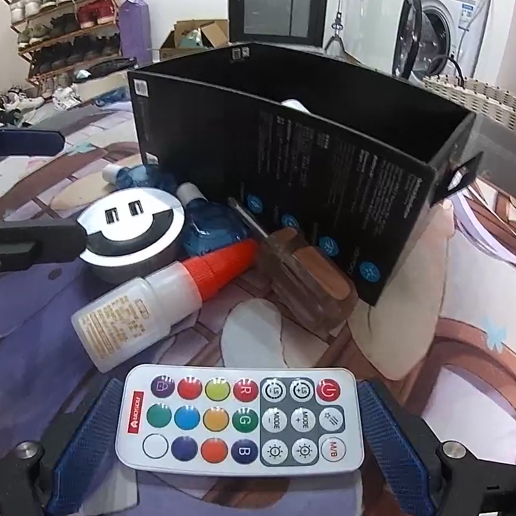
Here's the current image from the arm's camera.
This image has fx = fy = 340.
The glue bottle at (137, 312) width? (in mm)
22 mm
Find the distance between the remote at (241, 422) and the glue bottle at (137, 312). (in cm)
5.6 cm
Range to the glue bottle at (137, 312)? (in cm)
12.3 cm
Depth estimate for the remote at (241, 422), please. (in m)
0.109 m
